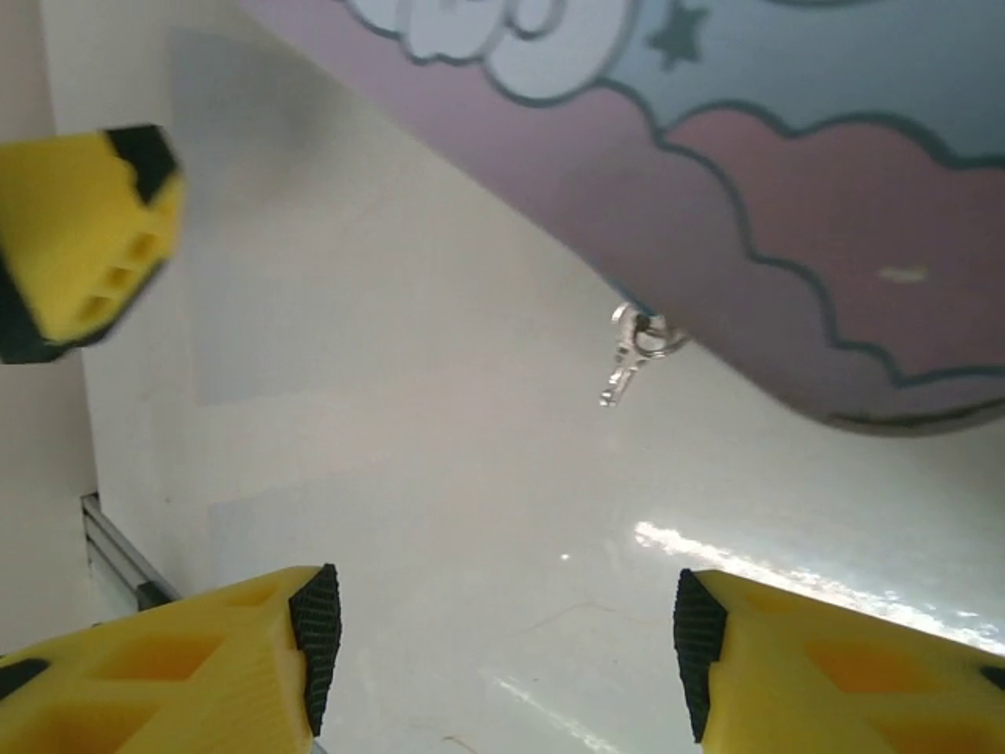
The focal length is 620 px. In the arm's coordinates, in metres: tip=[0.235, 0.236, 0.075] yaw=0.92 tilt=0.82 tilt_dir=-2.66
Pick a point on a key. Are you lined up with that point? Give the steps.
Key: pixel (621, 382)
Going straight down, the gripper lands at: (705, 495)
Offset right in the image: about -0.023 m
Offset up in the image: about 0.023 m
Image right, in the arm's axes = (cos(yaw), sin(yaw)) = (cos(0.92), sin(0.92)) = (0.606, 0.796)
Image up, in the arm's axes = (-sin(yaw), cos(yaw)) = (-0.796, 0.606)
Move = offset right * image right + offset up * image up = -0.023 * (0.606, 0.796) + 0.023 * (-0.796, 0.606) = (-0.032, -0.004) m
Target = tip + move = (0.235, 0.236) + (-0.032, -0.004) = (0.203, 0.232) m
Distance to move = sqrt((-0.032)^2 + (-0.004)^2) = 0.032 m
Lined up (within 0.02 m)? 0.032 >= 0.02, so no
